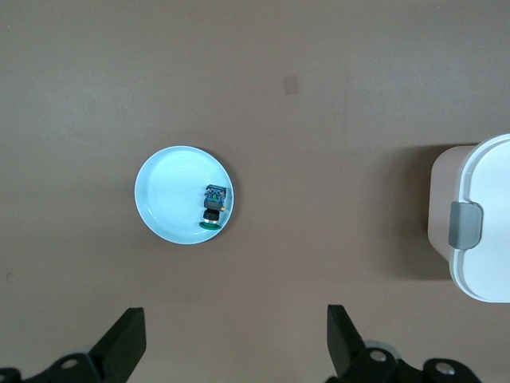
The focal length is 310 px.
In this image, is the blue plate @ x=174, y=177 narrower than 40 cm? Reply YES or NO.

YES

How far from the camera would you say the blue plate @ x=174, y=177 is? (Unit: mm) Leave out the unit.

577

